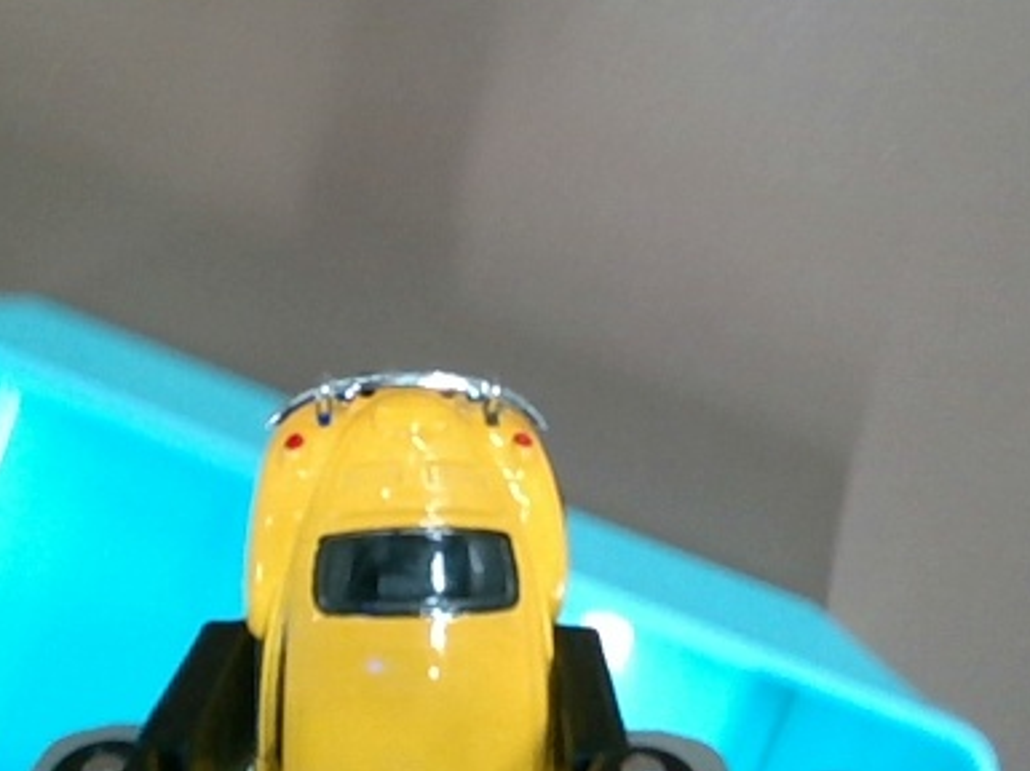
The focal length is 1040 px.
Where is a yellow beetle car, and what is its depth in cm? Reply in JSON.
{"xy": [405, 542], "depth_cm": 13.7}
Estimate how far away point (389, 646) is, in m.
0.133
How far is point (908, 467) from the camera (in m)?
0.350
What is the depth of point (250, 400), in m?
0.330
